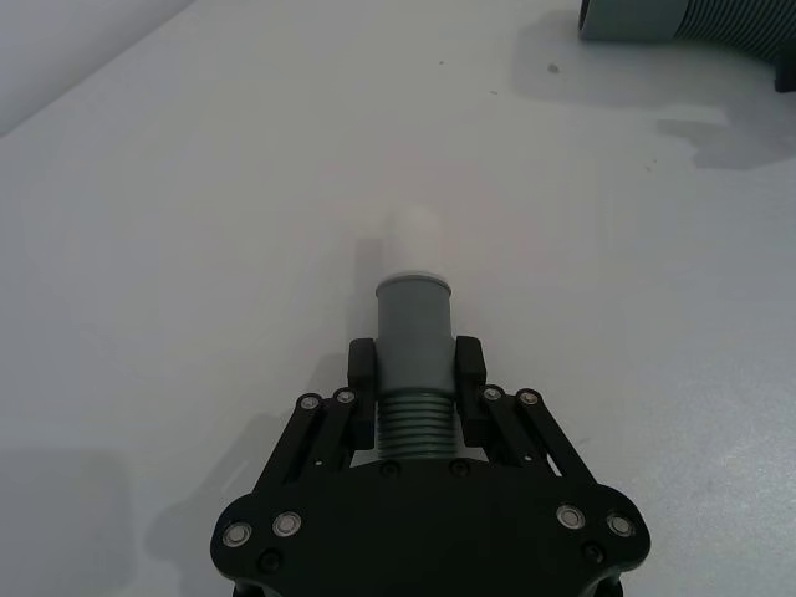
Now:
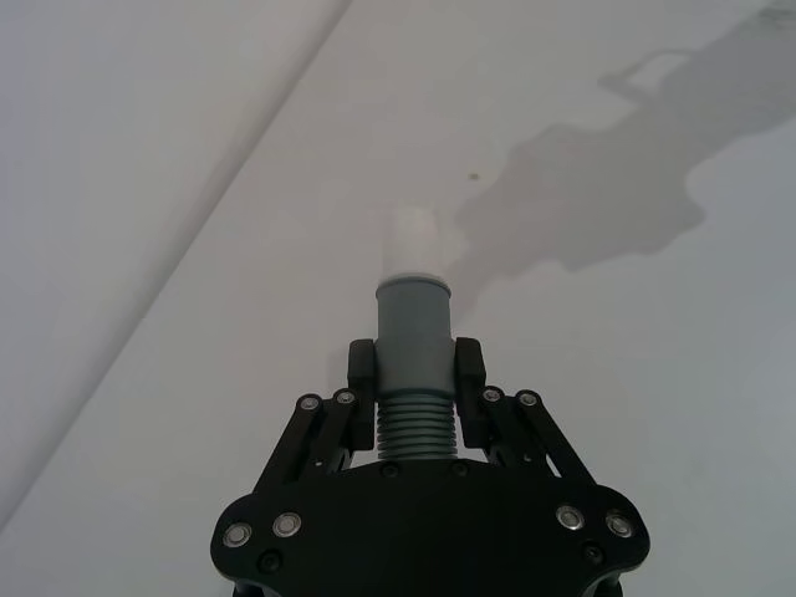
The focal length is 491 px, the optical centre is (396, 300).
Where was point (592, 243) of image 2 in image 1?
[681, 201]
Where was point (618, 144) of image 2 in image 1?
[743, 105]
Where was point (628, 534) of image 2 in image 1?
on the gripper
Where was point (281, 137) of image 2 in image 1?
out of view
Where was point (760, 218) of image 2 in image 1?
out of view
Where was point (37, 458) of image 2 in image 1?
out of view
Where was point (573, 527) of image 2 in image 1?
on the gripper
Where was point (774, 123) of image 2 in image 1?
out of view
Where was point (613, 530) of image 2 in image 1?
on the gripper
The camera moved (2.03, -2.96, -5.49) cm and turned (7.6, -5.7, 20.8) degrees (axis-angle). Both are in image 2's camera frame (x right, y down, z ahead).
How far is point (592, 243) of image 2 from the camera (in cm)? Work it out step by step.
Match in image 1: (681, 201)
Lens distortion: small
With the camera's turn undone = (681, 201) rotated by (-7.6, 5.7, -20.8) degrees = (694, 157)
Disparity in x = 694 - 592 = 102 px
Pixels from centre = 694 - 396 = 298 px
Depth = (focal length × move right - pixels from centre × move ahead) / disparity = (491 × 2.03 - 298 × (-5.49)) / 102 = (996.73 - (-1636.02)) / 102 = 2632.75 / 102 = 25.8 cm
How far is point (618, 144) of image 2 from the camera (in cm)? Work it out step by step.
Match in image 1: (743, 105)
Lens distortion: small
With the camera's turn undone = (743, 105) rotated by (-7.6, 5.7, -20.8) degrees = (712, 47)
Disparity in y = 47 - 144 = -97 px
Pixels from centre = 47 - 300 = -253 px
Depth = (focal length × move down - pixels from centre × move ahead) / disparity = (491 × (-2.96) - (-253) × (-5.49)) / (-97) = (-1453.36 - 1388.97) / (-97) = -2842.33 / (-97) = 29.3 cm
